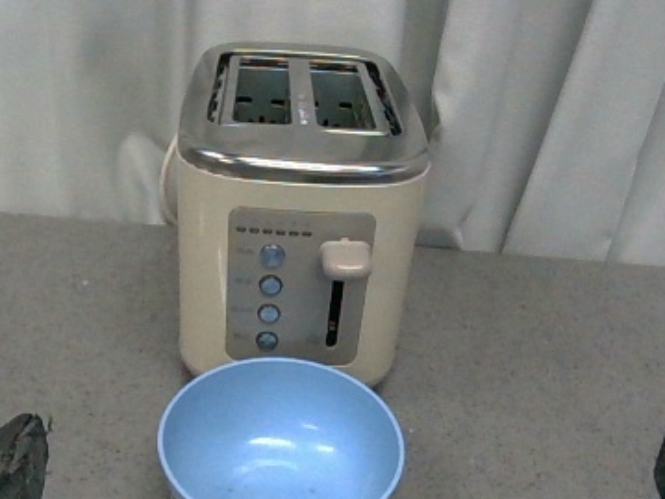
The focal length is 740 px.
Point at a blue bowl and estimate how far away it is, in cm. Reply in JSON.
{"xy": [282, 451], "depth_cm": 46.5}
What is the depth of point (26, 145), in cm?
69.6
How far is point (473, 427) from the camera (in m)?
0.506
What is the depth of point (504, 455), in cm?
48.5
